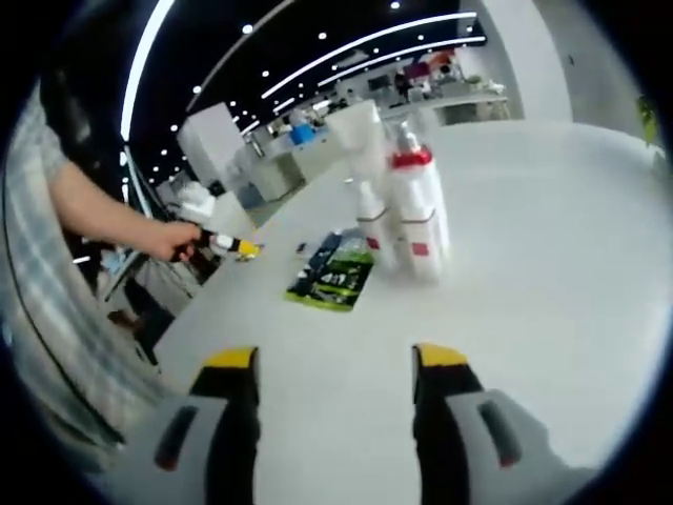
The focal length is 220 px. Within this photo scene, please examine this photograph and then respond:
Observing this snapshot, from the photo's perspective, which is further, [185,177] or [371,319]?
[185,177]

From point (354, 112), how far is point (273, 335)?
0.267m

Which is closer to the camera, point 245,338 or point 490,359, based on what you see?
point 490,359

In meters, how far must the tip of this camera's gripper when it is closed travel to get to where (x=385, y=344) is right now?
0.079

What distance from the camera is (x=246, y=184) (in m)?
3.989

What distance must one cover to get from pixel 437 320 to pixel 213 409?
0.194 meters

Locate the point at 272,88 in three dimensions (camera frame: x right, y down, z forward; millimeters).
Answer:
(-1476, -3775, 3984)

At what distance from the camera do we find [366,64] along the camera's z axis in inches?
143.80

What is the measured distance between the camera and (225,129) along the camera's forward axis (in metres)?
3.560

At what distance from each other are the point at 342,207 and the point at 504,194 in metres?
0.339

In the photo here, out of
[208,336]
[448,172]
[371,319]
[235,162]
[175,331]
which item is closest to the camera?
[371,319]

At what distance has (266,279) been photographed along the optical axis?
372 mm

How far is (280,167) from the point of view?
3435 millimetres

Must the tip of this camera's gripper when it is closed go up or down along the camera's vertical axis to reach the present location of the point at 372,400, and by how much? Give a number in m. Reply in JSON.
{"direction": "down", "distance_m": 0.069}

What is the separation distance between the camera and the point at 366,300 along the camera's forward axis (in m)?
0.246

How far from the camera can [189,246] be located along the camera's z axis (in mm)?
361

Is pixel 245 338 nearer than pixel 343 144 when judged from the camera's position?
No

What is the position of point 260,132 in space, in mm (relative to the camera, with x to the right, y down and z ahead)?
(-1696, -2650, 4221)

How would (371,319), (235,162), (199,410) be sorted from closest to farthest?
(199,410)
(371,319)
(235,162)

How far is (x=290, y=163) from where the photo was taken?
140.54 inches

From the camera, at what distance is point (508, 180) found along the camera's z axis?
1.024 feet

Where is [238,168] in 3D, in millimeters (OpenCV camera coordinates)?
(-1935, -1613, 3847)

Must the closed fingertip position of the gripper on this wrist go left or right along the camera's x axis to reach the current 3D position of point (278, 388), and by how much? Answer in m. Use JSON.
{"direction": "left", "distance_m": 0.071}

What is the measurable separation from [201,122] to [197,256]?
13.449ft

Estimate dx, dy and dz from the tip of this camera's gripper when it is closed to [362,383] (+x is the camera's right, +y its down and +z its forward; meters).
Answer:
(0.012, 0.061, 0.039)

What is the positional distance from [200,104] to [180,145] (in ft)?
3.384

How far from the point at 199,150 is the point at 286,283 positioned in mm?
4492
